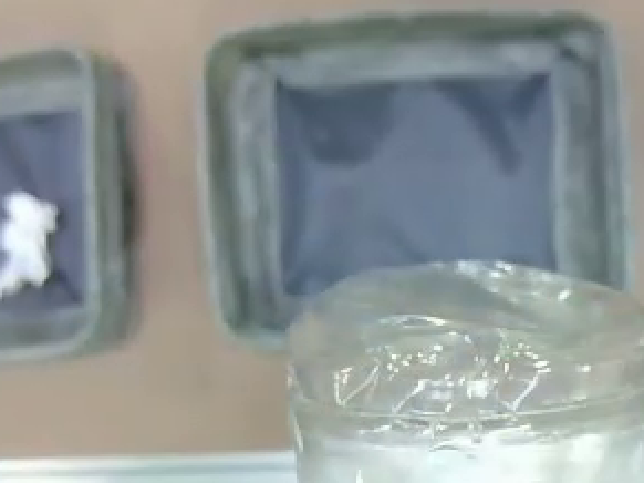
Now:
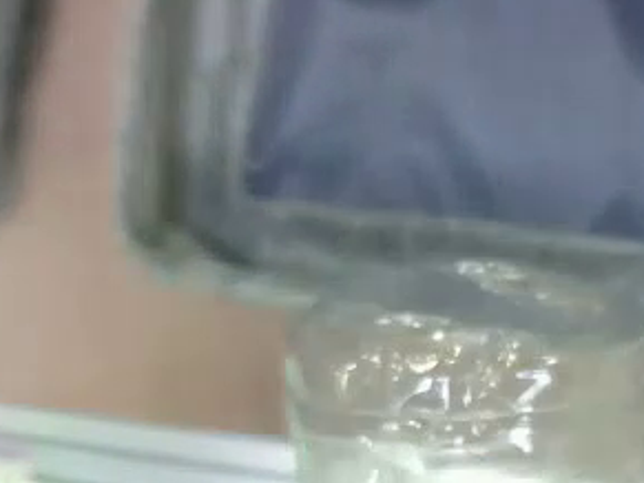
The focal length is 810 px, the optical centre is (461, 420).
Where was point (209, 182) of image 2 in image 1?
[261, 290]
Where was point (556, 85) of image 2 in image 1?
[458, 192]
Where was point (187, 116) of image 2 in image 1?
[242, 252]
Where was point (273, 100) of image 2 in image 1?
[291, 234]
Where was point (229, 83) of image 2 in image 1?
[262, 228]
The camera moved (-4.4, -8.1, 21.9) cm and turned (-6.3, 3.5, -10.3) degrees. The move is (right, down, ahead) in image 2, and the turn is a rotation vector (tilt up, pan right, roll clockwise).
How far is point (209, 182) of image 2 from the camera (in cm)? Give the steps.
In image 1: (261, 290)
Lens distortion: too large to triangulate
Depth: about 34.4 cm
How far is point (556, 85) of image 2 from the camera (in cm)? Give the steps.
In image 1: (458, 192)
Lens distortion: too large to triangulate
Depth: about 34.7 cm
